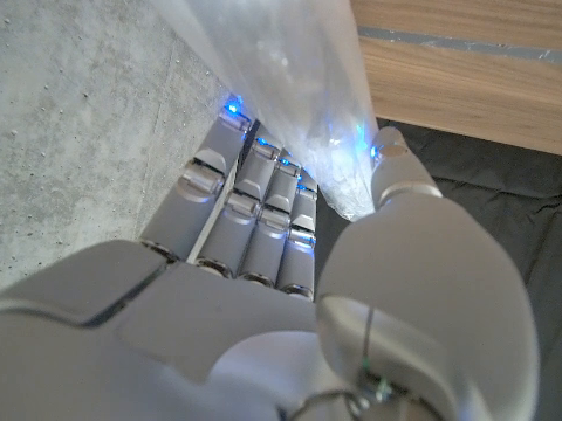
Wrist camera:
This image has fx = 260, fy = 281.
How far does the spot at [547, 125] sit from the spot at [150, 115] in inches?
~24.8 in
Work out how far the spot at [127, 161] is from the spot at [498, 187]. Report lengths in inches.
~29.3 in
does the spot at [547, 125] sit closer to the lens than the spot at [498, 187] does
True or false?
true
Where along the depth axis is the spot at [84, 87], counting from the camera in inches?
~13.4 in
